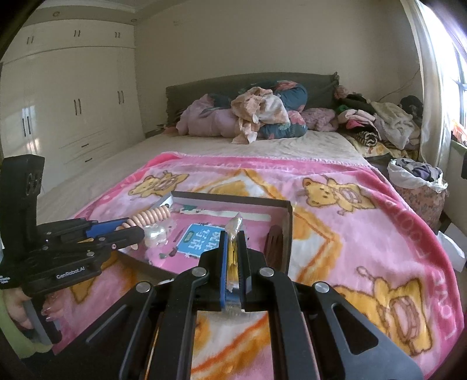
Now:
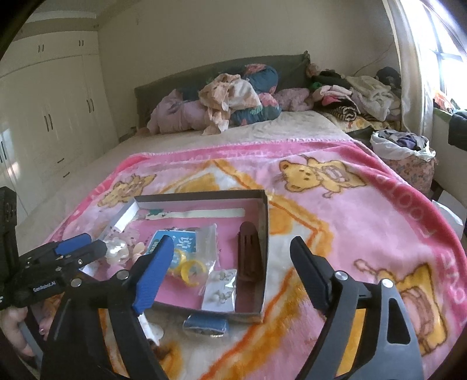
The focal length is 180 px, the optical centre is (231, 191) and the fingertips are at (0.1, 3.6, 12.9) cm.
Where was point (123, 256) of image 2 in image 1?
[160, 240]
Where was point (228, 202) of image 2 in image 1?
[257, 208]
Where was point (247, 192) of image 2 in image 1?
[274, 201]
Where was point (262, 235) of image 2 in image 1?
[285, 237]
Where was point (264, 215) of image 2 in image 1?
[288, 222]
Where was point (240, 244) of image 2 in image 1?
[267, 242]
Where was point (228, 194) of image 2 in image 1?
[257, 201]
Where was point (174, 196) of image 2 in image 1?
[208, 196]
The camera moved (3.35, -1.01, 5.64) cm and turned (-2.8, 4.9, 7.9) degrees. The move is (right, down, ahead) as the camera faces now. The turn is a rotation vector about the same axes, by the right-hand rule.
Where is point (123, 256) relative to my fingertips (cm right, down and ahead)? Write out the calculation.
Match in image 1: (160, 240)
Lens distortion: too large to triangulate
Estimated depth ~ 22.9 cm
Right of the camera ~ -17.0 cm
Down from the camera ~ 10.0 cm
Offset = (right, down, depth) - fingertips = (-17.0, 10.0, 22.9) - (0.1, 3.6, 12.9) = (-17.1, 6.4, 10.0) cm
Between the fingers? no
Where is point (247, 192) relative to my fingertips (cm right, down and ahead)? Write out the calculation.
Match in image 1: (274, 201)
Lens distortion: too large to triangulate
Estimated depth ~ 33.3 cm
Right of the camera ~ 2.8 cm
Down from the camera ~ 0.0 cm
Offset = (right, down, depth) - fingertips = (2.8, 0.0, 33.3) - (0.1, 3.6, 12.9) = (2.7, -3.6, 20.4) cm
Between the fingers? no
